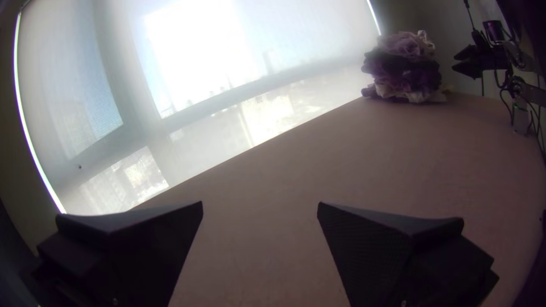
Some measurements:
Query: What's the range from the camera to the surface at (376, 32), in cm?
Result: 86 cm or so.
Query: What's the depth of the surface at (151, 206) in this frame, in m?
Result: Depth: 0.43 m.
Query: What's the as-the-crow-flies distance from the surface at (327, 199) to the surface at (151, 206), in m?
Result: Around 0.41 m, point to point.
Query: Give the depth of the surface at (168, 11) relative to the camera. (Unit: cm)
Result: Around 49 cm.
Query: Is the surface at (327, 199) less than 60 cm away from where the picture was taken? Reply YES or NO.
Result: YES
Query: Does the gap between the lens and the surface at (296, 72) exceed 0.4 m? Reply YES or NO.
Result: YES
